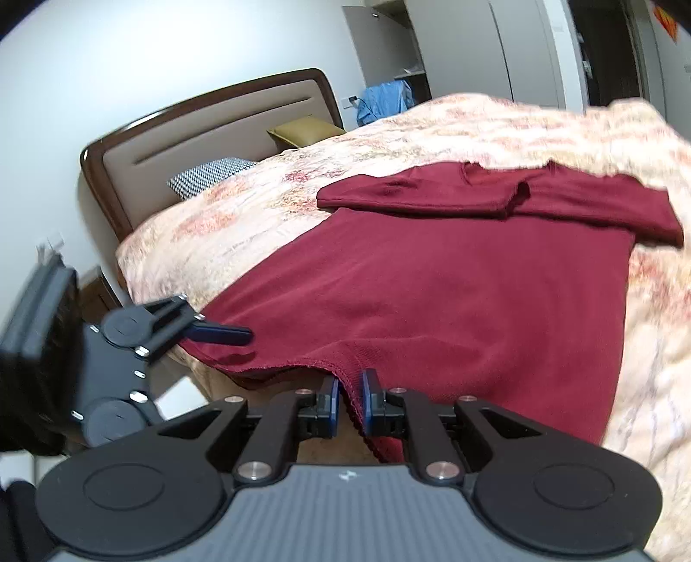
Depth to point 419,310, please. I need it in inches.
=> Depth: 8.9 in.
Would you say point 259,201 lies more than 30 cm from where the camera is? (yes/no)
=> Yes.
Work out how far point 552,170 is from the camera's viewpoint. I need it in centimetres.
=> Around 40.1 cm.
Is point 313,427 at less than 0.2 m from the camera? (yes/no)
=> Yes.
